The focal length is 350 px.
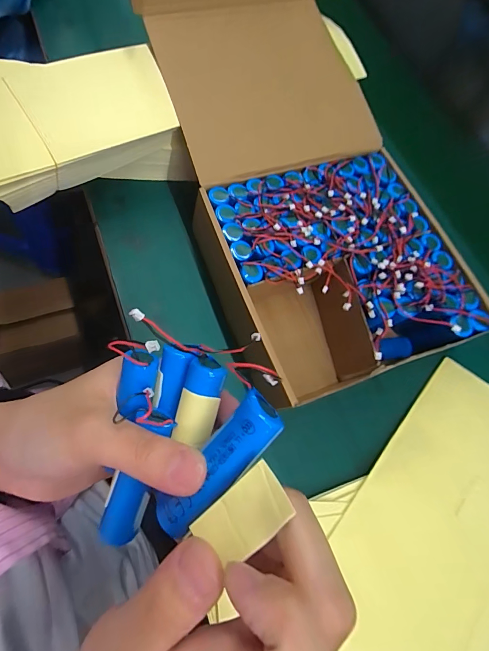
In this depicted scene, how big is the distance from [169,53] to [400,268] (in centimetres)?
32.9

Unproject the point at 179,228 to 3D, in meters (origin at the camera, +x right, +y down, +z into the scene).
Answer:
(-0.073, -0.110, 0.357)

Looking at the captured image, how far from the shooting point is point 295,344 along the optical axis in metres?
0.354

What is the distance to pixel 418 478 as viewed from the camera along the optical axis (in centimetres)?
34.1

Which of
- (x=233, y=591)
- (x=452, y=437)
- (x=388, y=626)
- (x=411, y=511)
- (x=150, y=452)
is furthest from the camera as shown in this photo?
(x=452, y=437)

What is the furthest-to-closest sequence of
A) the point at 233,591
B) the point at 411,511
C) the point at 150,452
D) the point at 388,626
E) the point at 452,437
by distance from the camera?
1. the point at 452,437
2. the point at 411,511
3. the point at 388,626
4. the point at 150,452
5. the point at 233,591

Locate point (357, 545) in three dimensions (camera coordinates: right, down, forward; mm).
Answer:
(76, 155, 309)

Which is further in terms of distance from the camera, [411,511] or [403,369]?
[403,369]

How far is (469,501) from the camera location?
1.129 feet

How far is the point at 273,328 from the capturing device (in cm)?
34.9

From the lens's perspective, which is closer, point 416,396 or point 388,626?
point 388,626

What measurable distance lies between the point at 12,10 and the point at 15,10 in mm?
11

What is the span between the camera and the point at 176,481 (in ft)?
0.489

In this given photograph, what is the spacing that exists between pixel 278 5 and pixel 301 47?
0.057m

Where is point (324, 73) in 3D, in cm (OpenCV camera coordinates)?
(9.5, -32.1, 41.8)

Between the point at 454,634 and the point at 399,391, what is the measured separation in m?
0.162

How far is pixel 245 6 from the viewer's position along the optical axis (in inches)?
12.82

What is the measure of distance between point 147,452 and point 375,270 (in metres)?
0.243

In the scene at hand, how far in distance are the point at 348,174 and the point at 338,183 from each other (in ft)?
0.066

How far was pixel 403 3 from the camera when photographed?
0.988 metres

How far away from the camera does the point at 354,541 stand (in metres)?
0.309

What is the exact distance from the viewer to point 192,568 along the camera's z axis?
128 millimetres

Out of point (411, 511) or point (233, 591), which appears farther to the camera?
point (411, 511)
